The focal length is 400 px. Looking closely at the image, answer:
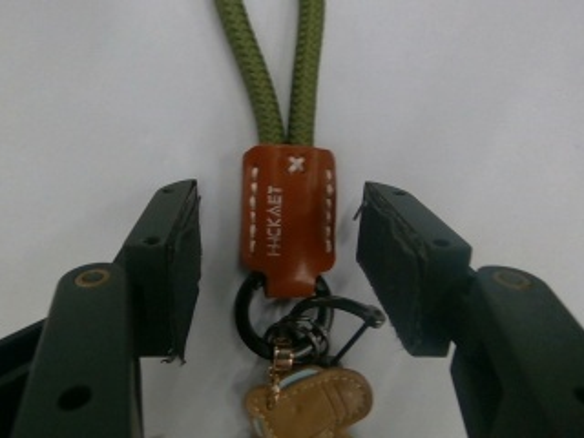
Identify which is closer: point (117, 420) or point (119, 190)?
point (117, 420)

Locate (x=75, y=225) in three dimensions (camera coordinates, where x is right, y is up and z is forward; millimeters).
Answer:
(-58, -2, 101)

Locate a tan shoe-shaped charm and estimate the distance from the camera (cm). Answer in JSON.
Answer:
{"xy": [311, 406], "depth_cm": 11.3}

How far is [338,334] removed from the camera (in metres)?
0.125

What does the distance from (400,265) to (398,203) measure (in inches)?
0.60

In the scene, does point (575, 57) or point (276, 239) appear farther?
point (575, 57)

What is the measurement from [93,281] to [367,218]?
0.065 metres

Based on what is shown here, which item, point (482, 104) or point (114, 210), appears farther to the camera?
point (482, 104)

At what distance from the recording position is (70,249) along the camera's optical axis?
0.101 m

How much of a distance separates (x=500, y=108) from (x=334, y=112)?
2.23 inches

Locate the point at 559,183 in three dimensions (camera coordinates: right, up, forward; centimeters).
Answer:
(9.0, 1.2, 14.2)

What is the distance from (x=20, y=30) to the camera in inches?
3.66

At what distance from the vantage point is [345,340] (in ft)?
0.412

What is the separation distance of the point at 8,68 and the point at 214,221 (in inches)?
2.57

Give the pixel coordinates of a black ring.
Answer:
(256, 316)

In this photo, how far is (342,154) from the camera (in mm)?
120

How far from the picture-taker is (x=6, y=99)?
0.094 m

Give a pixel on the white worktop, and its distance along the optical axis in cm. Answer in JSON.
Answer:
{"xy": [6, 101], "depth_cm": 9.4}

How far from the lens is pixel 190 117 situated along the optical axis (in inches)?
4.20

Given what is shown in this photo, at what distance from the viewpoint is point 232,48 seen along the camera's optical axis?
4.12 inches
